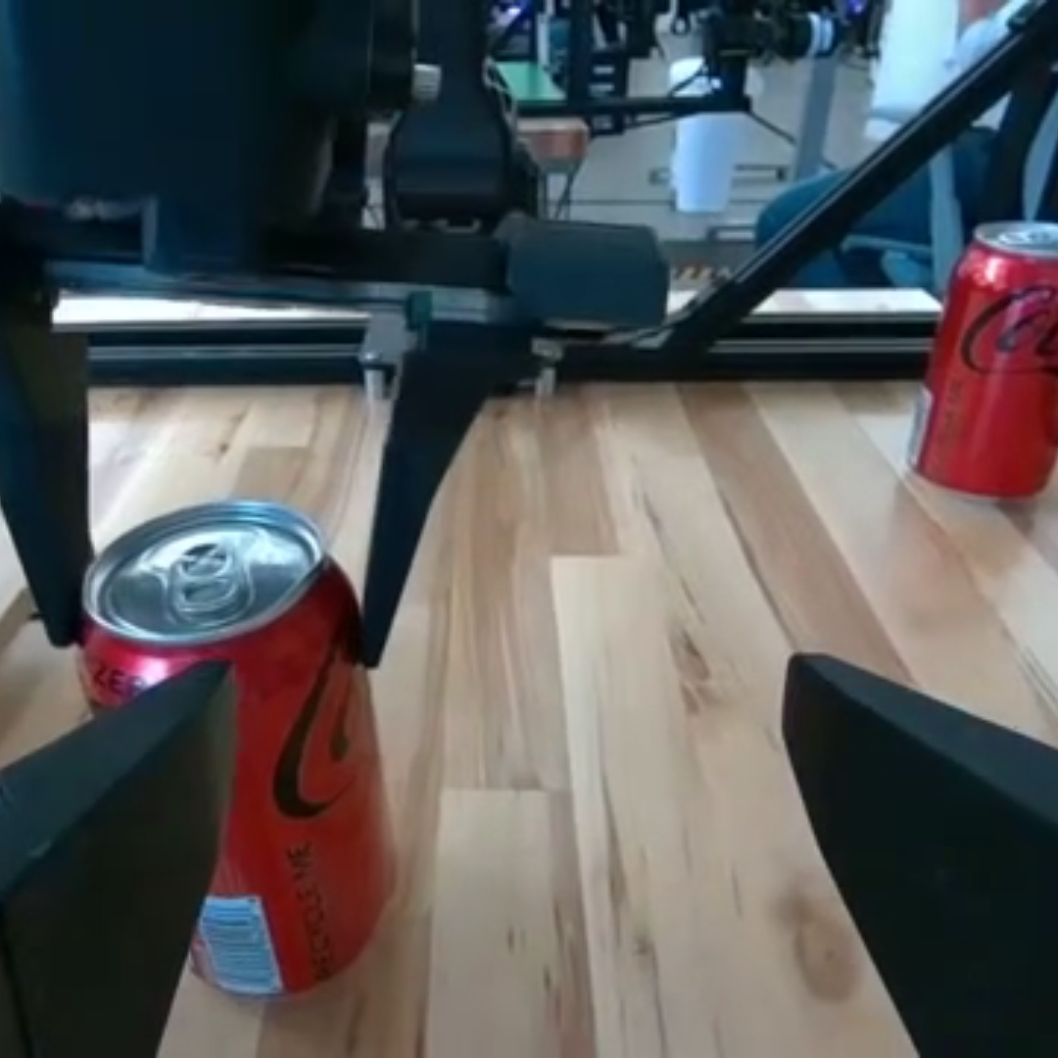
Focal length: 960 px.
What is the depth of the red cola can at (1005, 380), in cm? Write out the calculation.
True span ≈ 12.8 cm
Edges: (973, 495), (1050, 224)
Apparent span = √((1050 - 973)² + (495 - 224)²) = 282 px
Depth = focal length × true span / apparent span = 960 × 12.8 / 282 = 43.6 cm
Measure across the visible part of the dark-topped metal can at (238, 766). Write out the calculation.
True span ≈ 12.8 cm
Edges: (199, 505), (273, 993)
Apparent span = √((273 - 199)² + (993 - 505)²) = 494 px
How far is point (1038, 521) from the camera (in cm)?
45.2
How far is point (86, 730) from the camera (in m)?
0.085
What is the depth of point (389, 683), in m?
0.365
